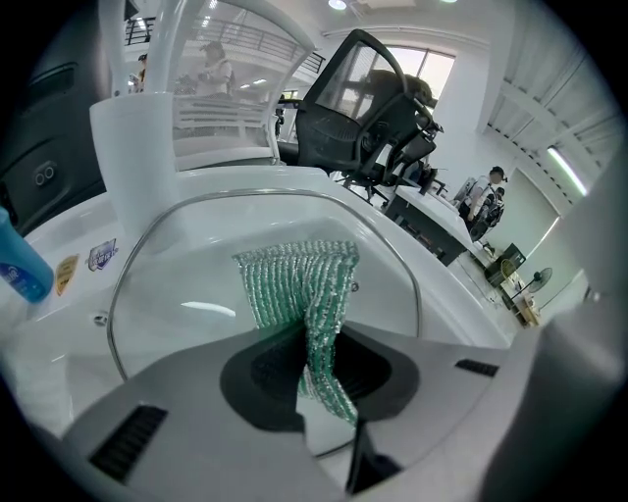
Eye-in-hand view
Does this frame include the green scrub cloth? Yes or no? Answer: yes
